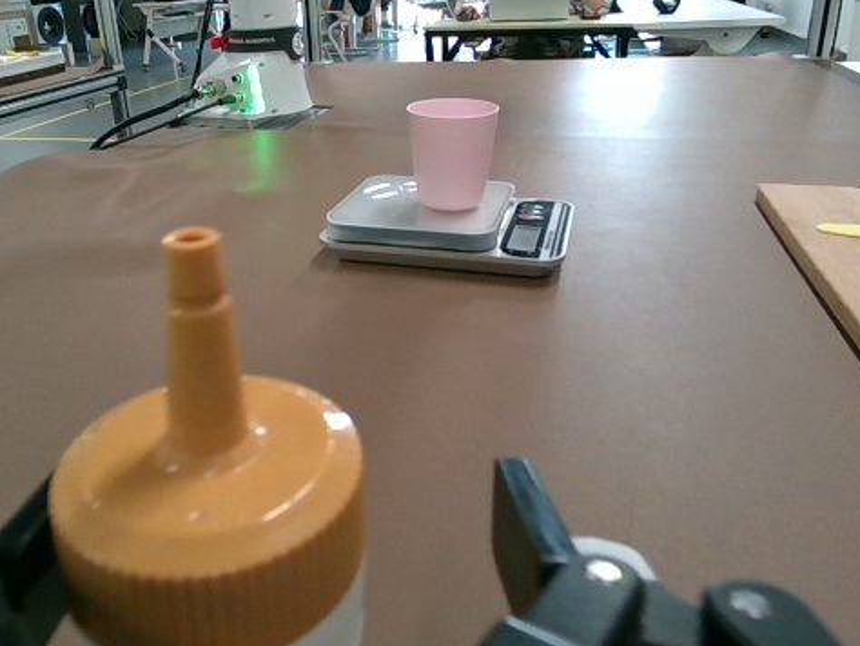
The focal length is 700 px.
Input: Align with the cap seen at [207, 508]: left or right?
Output: Going by the photo, left.
